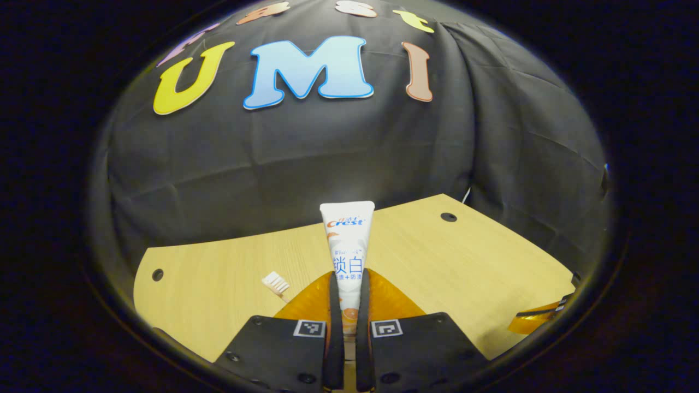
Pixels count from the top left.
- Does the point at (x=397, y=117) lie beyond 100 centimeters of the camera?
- no
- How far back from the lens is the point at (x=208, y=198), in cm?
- 37.9 centimeters
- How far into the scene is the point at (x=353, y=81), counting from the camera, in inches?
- 15.7 inches
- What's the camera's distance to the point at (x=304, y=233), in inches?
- 17.9 inches
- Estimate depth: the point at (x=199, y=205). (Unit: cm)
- 37.2 centimeters
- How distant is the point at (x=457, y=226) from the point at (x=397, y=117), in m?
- 0.430 meters
